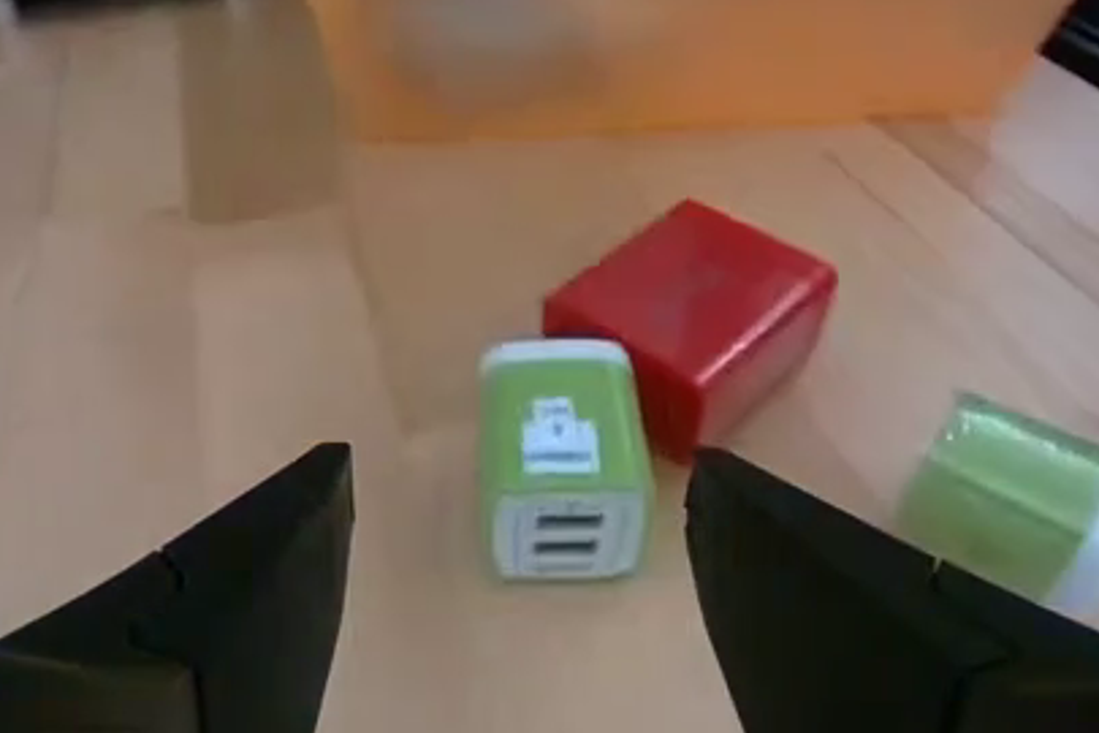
the green charger block at pixel (568, 479) camera distance: 16.3 cm.
width of the green charger block at pixel (568, 479) in scene: 3.2 cm.
the red charger block at pixel (706, 294) depth from viewpoint: 20.1 cm.
